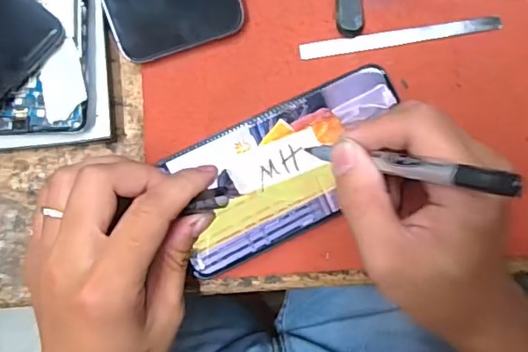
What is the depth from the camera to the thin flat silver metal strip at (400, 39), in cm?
32.7
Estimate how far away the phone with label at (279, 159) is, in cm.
31.1
